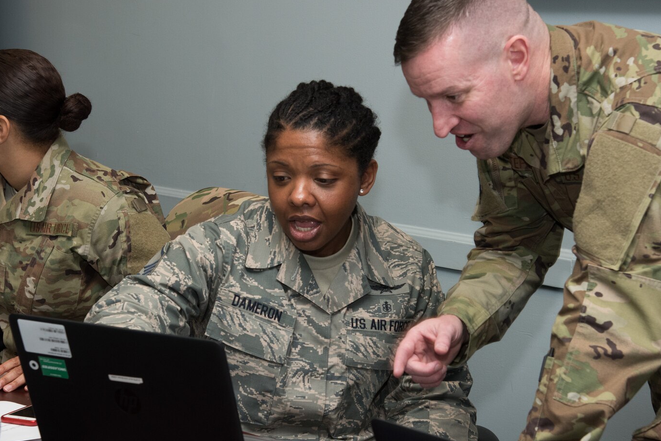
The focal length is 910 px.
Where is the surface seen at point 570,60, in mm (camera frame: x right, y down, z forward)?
(387, -258, 1470)

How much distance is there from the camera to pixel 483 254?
182 centimetres

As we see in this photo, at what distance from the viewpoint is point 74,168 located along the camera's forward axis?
7.59 feet

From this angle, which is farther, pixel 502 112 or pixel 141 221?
pixel 141 221

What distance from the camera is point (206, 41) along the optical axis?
3.22 metres

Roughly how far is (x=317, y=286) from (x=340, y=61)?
1.22 meters

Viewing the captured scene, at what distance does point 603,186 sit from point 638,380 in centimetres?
27

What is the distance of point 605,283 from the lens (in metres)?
1.25

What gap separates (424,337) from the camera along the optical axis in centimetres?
153

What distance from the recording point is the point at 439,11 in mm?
1420

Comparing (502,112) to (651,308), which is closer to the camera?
(651,308)

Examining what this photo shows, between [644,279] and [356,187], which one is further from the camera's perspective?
[356,187]

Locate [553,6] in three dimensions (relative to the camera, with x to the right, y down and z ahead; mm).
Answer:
(596, -572, 2447)

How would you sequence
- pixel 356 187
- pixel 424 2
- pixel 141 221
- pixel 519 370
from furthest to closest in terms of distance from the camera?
pixel 519 370 → pixel 141 221 → pixel 356 187 → pixel 424 2

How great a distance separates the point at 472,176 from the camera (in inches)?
104

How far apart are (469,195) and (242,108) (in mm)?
926

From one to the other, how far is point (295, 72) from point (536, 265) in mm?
1437

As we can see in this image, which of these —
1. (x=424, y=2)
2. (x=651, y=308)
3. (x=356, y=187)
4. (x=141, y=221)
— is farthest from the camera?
(x=141, y=221)

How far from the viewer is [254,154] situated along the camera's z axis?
313 centimetres

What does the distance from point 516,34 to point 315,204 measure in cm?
54

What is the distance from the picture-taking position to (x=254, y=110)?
10.2 feet

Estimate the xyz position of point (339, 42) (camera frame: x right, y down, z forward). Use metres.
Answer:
(0.03, -0.56, 2.88)

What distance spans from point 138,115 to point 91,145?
12.6 inches
